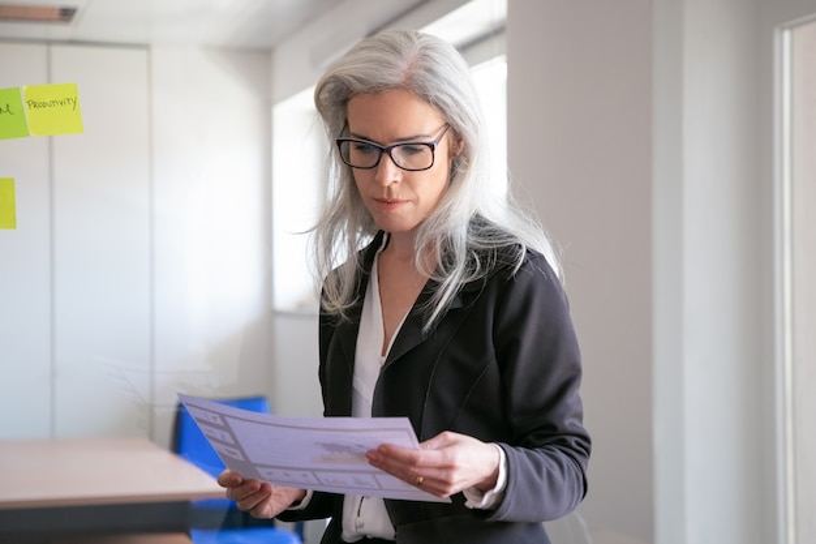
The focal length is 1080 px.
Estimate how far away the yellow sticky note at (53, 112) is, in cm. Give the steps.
Edges: (25, 110), (80, 110)
Physical size ≈ 12.3 cm
Apparent size = 80 - 25 = 55 px
Distance = focal length × physical size / apparent size = 1080 × 12.3 / 55 = 241.5 cm
